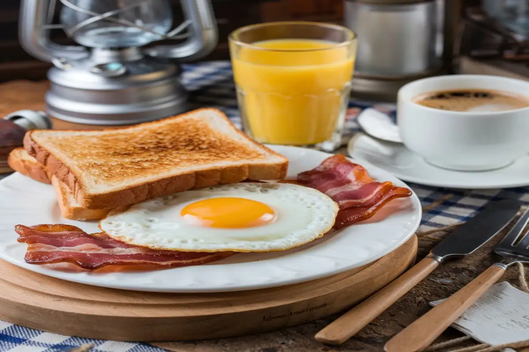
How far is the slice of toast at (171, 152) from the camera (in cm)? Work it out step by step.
Opposite edges: (47, 176), (269, 148)
True size ≈ 12.3 cm
Size in pixels = sqrt((269 - 47)^2 + (176 - 148)^2) = 224 px
Focal length ≈ 1430 px
Distance = focal length * true size / size in pixels = 1430 * 12.3 / 224 = 78.5 cm
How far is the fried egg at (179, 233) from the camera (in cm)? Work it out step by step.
Opposite edges: (99, 221), (334, 221)
True size ≈ 11.8 cm
Size in pixels = 334 - 99 = 235 px
Distance = focal length * true size / size in pixels = 1430 * 11.8 / 235 = 71.8 cm
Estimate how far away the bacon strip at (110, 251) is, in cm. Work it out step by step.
Opposite edges: (15, 229), (230, 255)
True size ≈ 10.5 cm
Size in pixels = sqrt((230 - 15)^2 + (255 - 229)^2) = 217 px
Distance = focal length * true size / size in pixels = 1430 * 10.5 / 217 = 69.2 cm
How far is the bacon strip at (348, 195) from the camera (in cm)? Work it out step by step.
Opposite edges: (334, 228), (407, 188)
True size ≈ 4.4 cm
Size in pixels = sqrt((407 - 334)^2 + (228 - 188)^2) = 83 px
Distance = focal length * true size / size in pixels = 1430 * 4.4 / 83 = 75.8 cm
